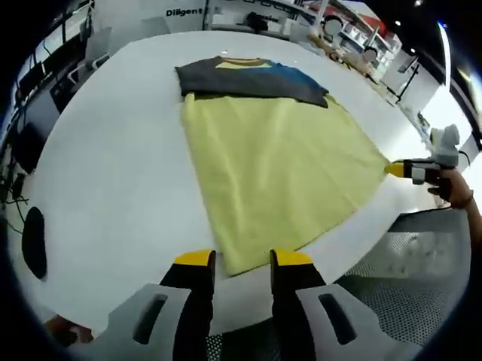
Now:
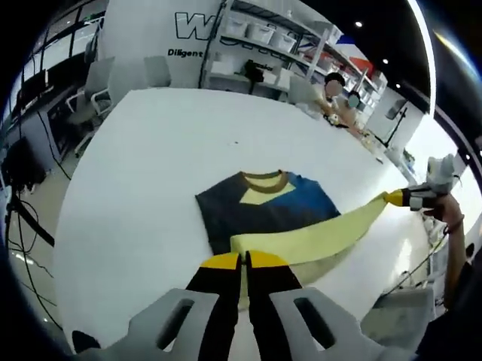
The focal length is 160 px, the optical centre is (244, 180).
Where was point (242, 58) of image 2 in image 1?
[244, 11]
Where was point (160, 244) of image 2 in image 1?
[132, 111]
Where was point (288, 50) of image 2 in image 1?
[292, 1]
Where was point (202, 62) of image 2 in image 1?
[203, 17]
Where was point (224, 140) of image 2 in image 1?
[214, 52]
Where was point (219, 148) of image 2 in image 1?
[209, 55]
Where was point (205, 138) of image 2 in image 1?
[197, 51]
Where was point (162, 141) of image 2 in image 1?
[155, 58]
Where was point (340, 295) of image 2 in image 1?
[352, 188]
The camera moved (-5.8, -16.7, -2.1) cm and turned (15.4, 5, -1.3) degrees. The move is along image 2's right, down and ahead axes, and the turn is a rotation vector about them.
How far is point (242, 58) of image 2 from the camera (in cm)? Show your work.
Match in image 1: (244, 11)
Lens distortion: too large to triangulate
Estimated depth ≈ 202.6 cm
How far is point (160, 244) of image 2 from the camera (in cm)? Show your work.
Match in image 1: (132, 111)
Lens distortion: too large to triangulate
Estimated depth ≈ 22.1 cm
